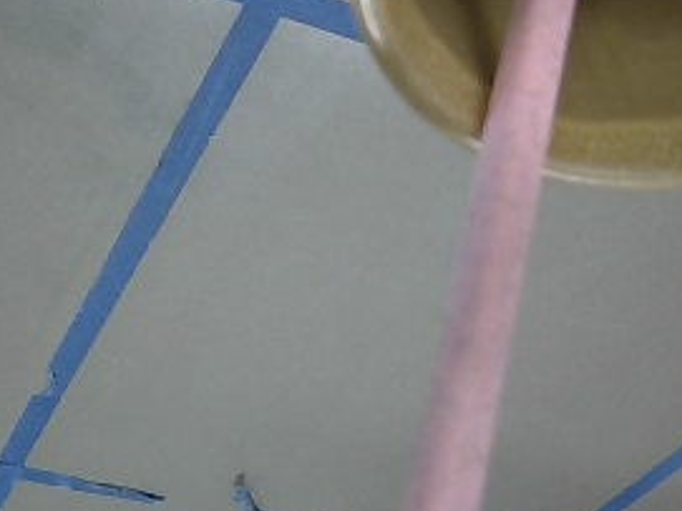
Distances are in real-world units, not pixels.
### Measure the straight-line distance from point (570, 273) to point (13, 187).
17 centimetres

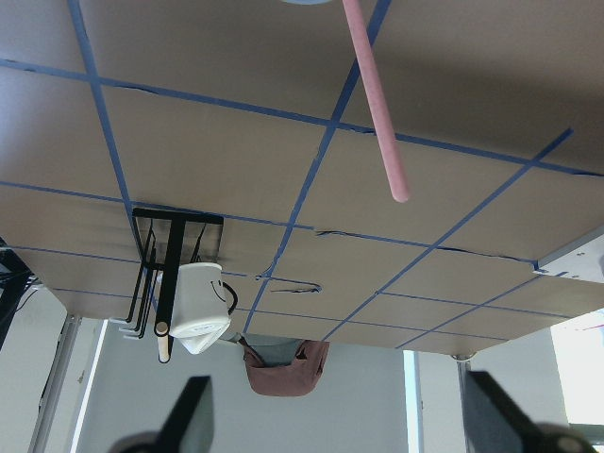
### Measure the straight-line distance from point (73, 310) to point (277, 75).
104 centimetres

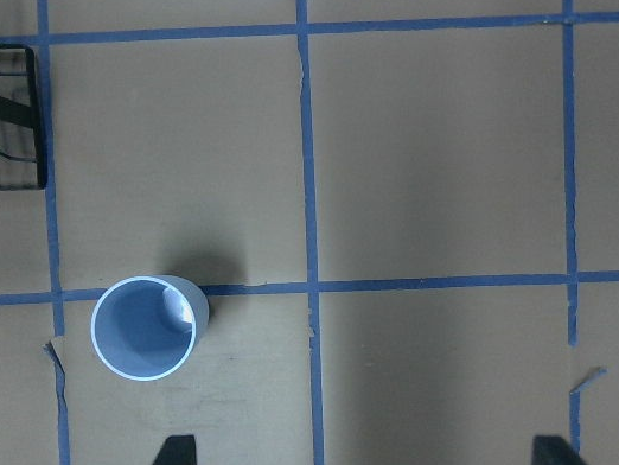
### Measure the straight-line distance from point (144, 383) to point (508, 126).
42 centimetres

